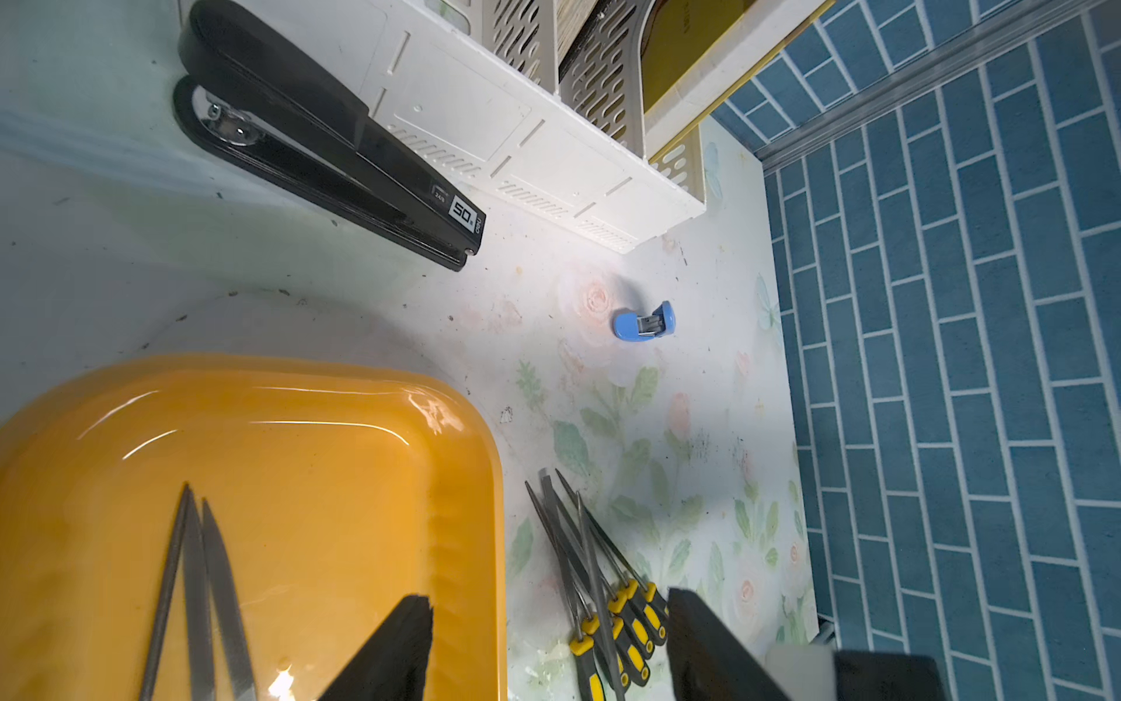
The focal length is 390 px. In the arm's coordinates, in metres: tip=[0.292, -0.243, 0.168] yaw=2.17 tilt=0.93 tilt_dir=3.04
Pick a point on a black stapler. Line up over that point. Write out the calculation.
Black stapler: at (328, 139)
Going straight down, the gripper lands at: (360, 520)
Error right in the picture ≈ -0.041 m
Error up in the picture ≈ 0.165 m
Picture right, in the arm's axes = (cos(yaw), sin(yaw)) = (cos(2.17), sin(2.17)) = (-0.564, 0.826)
Picture up, in the arm's axes = (-sin(yaw), cos(yaw)) = (-0.826, -0.564)
Move = error right × picture right + error up × picture up = -0.041 × (-0.564, 0.826) + 0.165 × (-0.826, -0.564) = (-0.113, -0.127) m
New position = tip + move = (0.292, -0.243) + (-0.113, -0.127) = (0.179, -0.370) m
Distance to move = √((-0.113)² + (-0.127)²) = 0.170 m
Lined up before the move (within 0.02 m)? 0.170 ≥ 0.02, so no
